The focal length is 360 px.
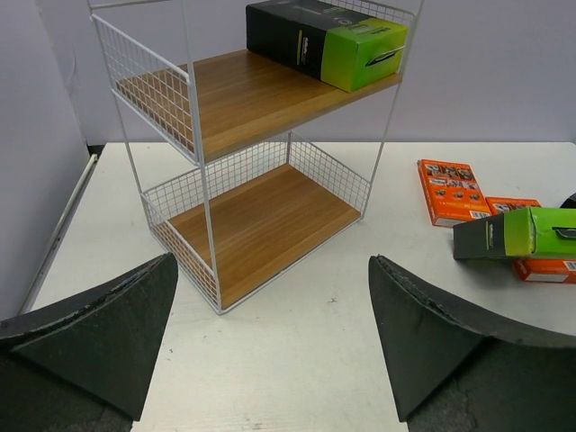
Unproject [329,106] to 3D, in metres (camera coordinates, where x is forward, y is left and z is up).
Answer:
(0.377, -0.047, 0.121)

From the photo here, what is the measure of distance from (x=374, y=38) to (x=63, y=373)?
0.406 meters

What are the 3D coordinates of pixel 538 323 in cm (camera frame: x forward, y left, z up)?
(48.7, -35.2, -14.4)

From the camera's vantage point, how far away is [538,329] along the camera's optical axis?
0.073m

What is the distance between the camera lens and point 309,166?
701 millimetres

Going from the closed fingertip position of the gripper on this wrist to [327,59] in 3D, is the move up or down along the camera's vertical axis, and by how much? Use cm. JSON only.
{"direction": "up", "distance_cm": 19.8}

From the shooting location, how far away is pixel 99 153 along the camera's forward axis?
0.746m

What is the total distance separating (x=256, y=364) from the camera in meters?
0.425

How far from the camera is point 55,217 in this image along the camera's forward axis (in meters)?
0.606

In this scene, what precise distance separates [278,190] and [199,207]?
0.143 metres

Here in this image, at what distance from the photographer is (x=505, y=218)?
1.467 feet

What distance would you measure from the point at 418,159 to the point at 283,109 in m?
0.490

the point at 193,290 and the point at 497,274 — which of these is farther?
the point at 497,274

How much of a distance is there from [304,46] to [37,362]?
421 mm

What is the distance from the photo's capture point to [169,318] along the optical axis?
46.0 centimetres

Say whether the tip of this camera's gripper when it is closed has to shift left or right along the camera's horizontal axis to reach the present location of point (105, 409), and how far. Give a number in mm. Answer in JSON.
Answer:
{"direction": "left", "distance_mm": 42}

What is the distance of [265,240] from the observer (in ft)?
1.807

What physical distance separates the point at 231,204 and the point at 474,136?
60.5 cm

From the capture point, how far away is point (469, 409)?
6.9cm

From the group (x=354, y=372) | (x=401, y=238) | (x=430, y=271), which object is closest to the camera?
(x=354, y=372)

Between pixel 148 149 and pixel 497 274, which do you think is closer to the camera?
pixel 497 274

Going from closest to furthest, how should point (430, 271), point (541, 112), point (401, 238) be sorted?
point (430, 271) → point (401, 238) → point (541, 112)

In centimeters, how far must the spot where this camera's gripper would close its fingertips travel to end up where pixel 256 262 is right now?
37.4

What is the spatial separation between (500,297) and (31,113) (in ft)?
2.513

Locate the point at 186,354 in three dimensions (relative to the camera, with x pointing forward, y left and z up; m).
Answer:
(0.428, 0.121, -0.163)

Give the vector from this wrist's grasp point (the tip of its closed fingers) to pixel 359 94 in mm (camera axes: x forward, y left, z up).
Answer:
(254, -89, 160)
